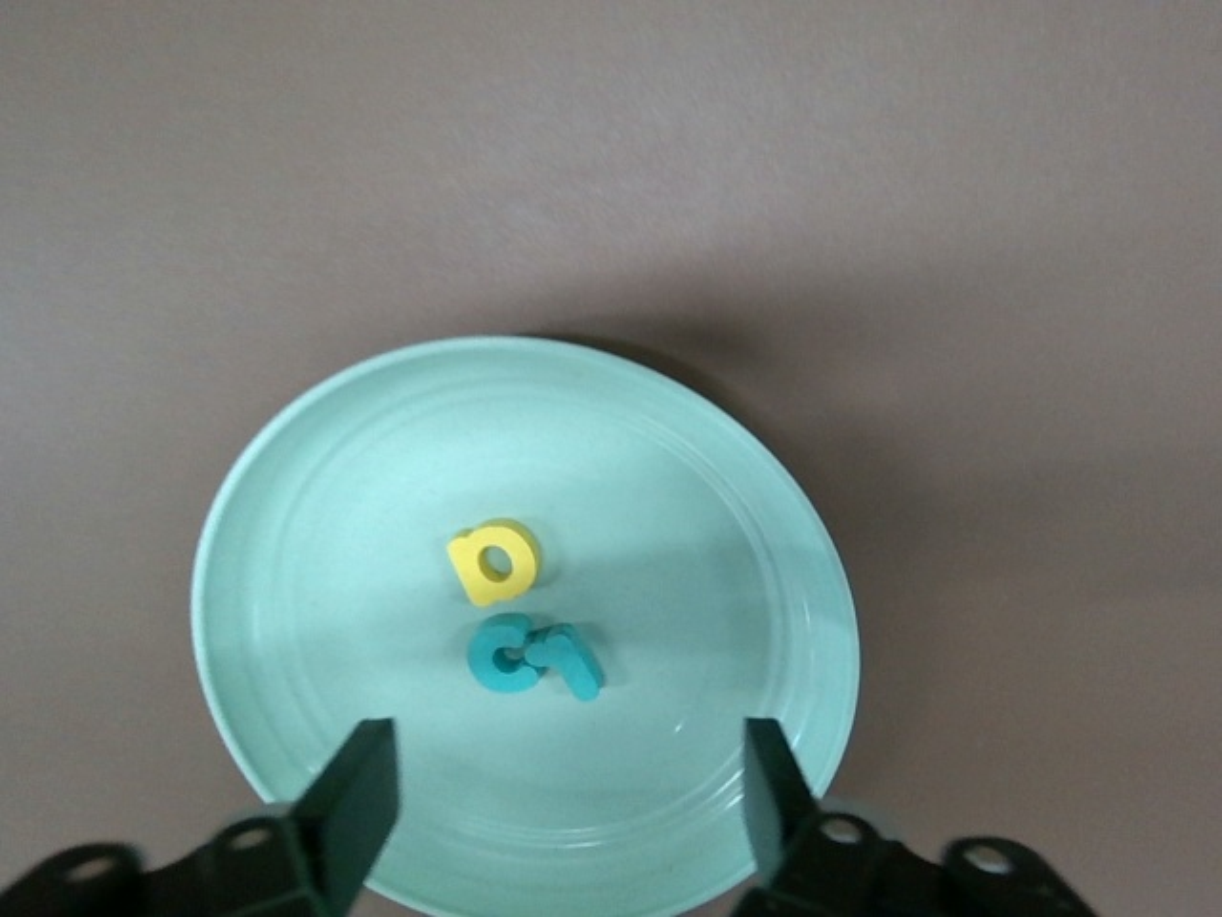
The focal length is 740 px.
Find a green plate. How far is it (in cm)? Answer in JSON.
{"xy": [304, 499], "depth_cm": 22.2}
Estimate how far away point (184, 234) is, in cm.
21.5
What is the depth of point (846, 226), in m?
0.199
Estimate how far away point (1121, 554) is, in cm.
21.8
